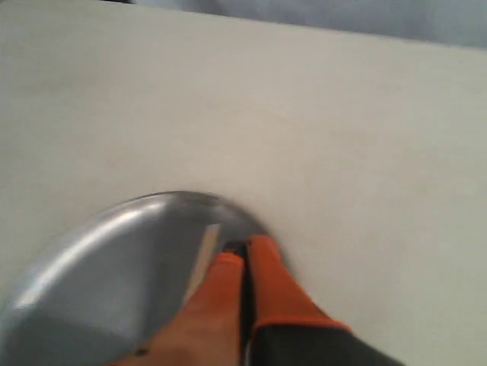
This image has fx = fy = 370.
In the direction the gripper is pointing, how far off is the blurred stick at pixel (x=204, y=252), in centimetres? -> 20.4 cm
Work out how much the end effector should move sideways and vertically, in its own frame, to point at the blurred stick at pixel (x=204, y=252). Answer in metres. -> Left: 0.035 m and down: 0.125 m
